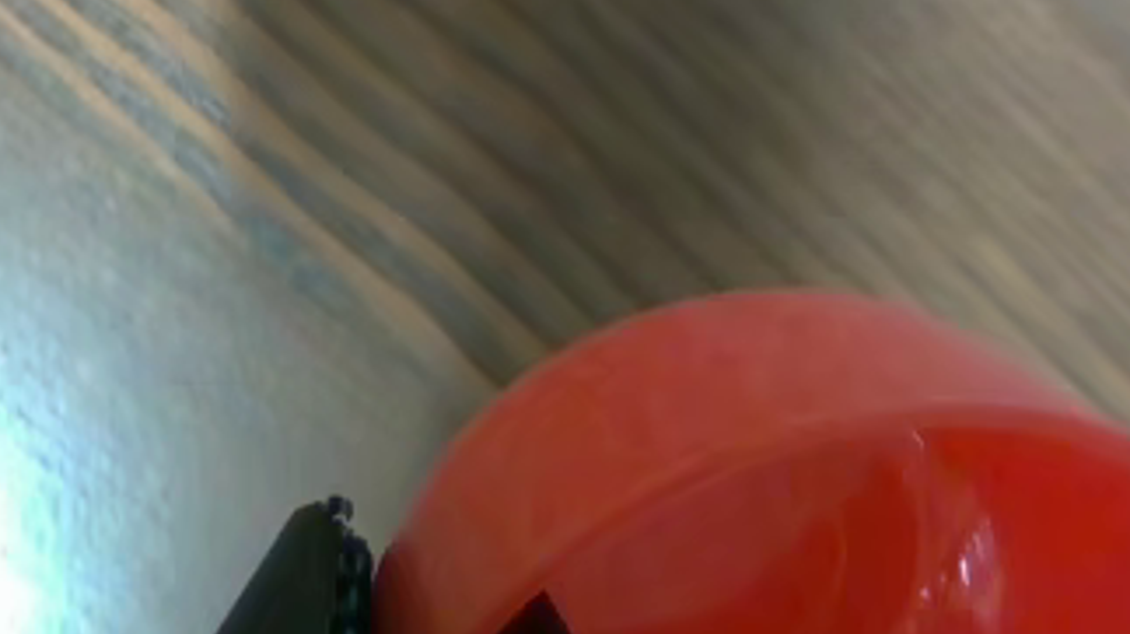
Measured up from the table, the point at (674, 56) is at 0.0 centimetres.
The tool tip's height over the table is 12.0 centimetres.
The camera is 21.2 centimetres above the table.
